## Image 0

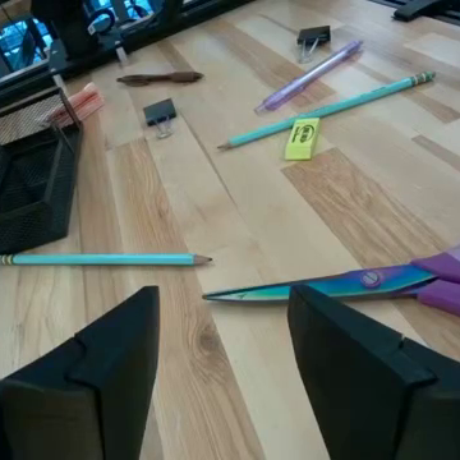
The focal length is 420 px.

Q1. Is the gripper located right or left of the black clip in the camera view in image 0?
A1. right

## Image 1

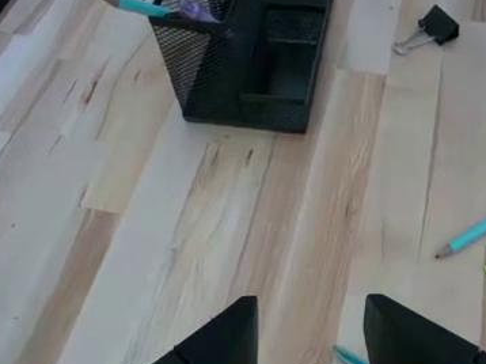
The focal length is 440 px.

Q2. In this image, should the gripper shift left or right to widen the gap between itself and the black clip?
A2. left

